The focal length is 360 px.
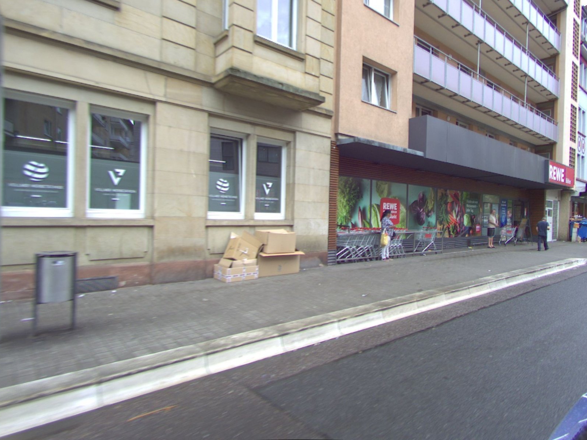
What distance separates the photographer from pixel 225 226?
25.8ft

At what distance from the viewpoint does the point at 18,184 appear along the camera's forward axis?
585cm

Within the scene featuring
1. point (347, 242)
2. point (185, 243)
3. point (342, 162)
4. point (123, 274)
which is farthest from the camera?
point (342, 162)

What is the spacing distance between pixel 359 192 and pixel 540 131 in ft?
47.3

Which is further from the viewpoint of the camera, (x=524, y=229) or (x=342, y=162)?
(x=524, y=229)

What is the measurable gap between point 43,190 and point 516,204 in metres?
22.1

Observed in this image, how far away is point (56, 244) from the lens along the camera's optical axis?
593cm

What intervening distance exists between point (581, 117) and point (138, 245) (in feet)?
102

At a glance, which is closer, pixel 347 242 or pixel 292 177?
pixel 292 177

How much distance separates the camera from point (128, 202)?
6.91 m

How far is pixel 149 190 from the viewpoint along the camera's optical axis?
22.4 ft

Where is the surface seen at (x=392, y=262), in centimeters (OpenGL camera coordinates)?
(292, -119, -1066)

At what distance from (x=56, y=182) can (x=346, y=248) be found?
7.57 meters

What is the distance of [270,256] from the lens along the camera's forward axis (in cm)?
804

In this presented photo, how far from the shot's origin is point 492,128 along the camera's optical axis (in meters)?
18.7

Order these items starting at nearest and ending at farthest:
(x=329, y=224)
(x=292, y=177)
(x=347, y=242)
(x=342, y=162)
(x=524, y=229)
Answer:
(x=292, y=177), (x=329, y=224), (x=347, y=242), (x=342, y=162), (x=524, y=229)

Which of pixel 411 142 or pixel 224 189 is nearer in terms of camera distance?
pixel 224 189

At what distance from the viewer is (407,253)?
1333cm

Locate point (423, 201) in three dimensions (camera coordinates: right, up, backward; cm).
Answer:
(519, 69, -1443)

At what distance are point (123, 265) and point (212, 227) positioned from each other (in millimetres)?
1851

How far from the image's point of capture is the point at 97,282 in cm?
640

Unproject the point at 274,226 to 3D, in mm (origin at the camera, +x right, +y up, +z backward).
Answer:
(-439, -147, -8647)

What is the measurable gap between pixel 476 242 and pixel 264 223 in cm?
1315
